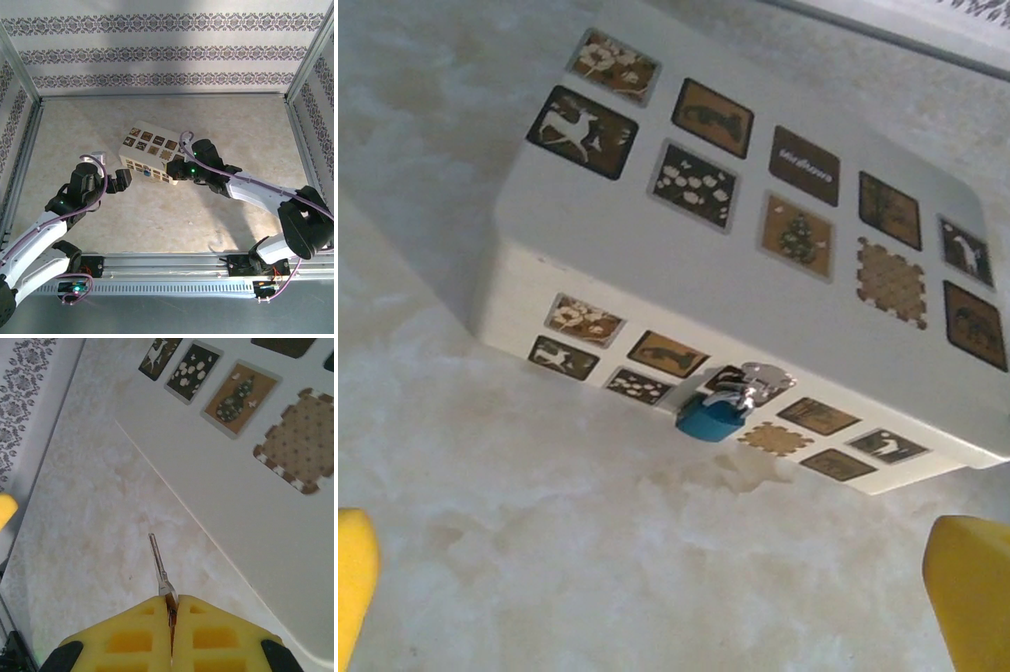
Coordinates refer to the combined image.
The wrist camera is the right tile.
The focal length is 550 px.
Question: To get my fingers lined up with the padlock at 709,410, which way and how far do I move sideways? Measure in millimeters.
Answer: 27 mm right, more or less.

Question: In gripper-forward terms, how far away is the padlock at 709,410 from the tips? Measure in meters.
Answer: That'd be 0.144 m.

